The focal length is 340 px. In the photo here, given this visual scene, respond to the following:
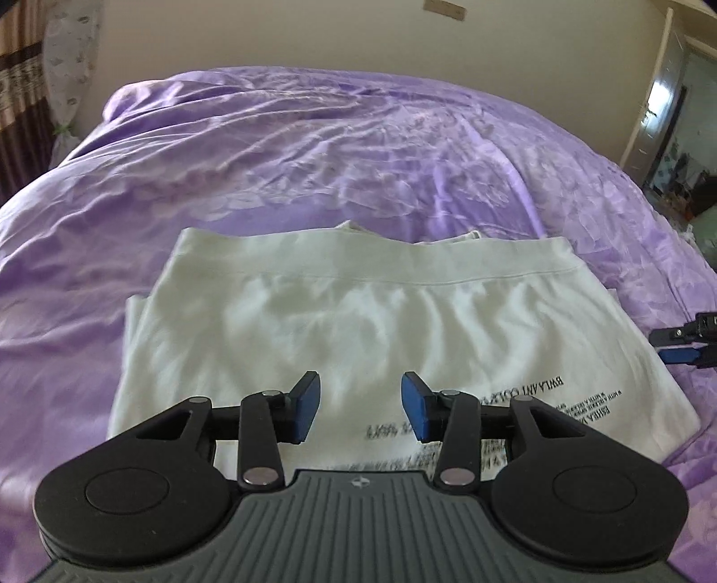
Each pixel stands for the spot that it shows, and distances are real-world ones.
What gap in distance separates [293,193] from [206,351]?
0.733 ft

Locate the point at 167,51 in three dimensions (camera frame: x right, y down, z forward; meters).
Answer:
(-0.967, -1.255, 1.127)

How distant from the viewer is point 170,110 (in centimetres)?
45.7

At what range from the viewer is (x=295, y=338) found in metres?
0.24

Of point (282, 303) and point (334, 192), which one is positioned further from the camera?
point (334, 192)

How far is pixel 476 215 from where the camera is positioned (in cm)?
41.1

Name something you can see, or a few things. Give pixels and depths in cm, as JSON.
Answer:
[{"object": "purple bed", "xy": [313, 148], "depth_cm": 45.5}, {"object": "white shirt", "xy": [358, 323], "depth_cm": 25.9}]

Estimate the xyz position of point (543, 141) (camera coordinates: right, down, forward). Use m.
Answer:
(0.489, -0.418, 0.712)

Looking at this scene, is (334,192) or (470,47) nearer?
(334,192)

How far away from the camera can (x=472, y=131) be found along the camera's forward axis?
0.67 m

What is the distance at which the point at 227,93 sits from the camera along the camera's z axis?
0.58 meters

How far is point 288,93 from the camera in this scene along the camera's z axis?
0.62 meters

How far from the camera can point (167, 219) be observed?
0.31 metres

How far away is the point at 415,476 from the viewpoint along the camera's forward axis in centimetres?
6.1

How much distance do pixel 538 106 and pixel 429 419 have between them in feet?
8.18

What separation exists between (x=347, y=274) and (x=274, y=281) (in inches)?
2.58

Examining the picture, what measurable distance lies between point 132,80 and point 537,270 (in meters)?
1.95

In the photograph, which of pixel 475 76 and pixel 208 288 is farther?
pixel 475 76
